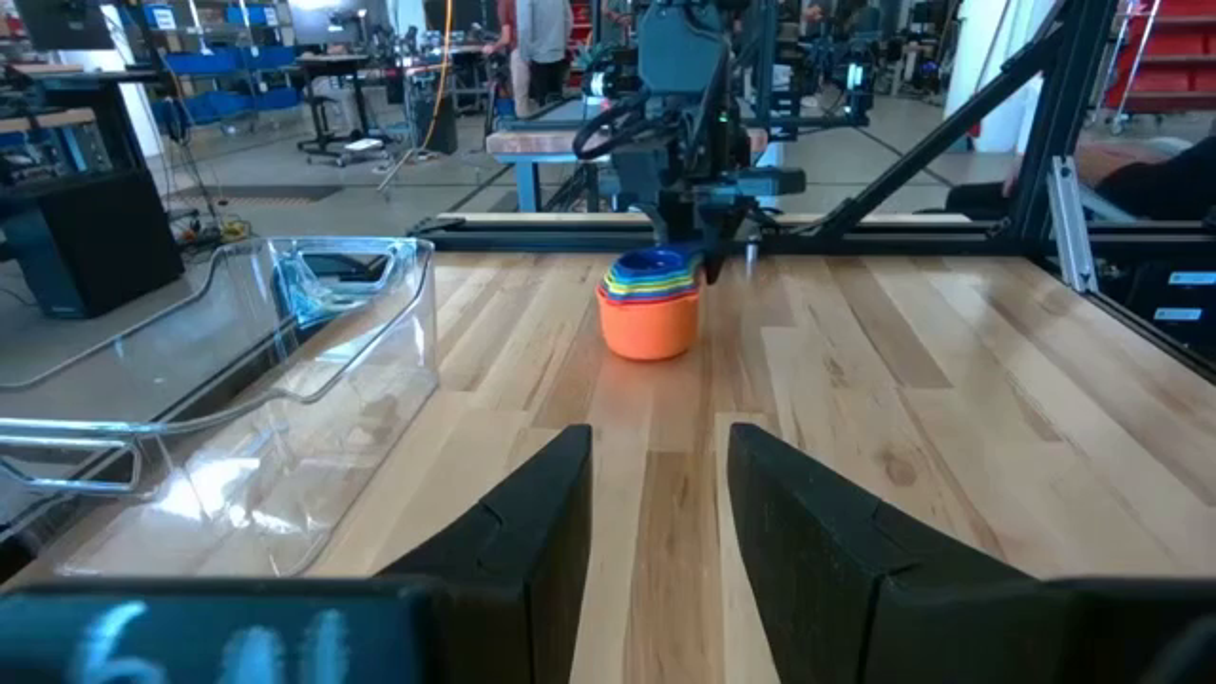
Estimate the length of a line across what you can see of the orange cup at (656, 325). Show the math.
Actual size ≈ 8.0 cm
Opposite edges: (601, 323), (698, 328)
Size in the image = √((698 - 601)² + (328 - 323)²) = 97 px
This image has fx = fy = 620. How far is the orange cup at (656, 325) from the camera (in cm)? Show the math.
Depth = focal length · actual size / size in the image = 620 · 8.0 / 97 = 51.1 cm
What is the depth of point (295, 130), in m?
5.00
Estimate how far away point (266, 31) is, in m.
4.08
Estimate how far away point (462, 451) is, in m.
0.40
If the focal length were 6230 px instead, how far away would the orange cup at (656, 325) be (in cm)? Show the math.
Depth = focal length · actual size / size in the image = 6230 · 8.0 / 97 = 513.8 cm
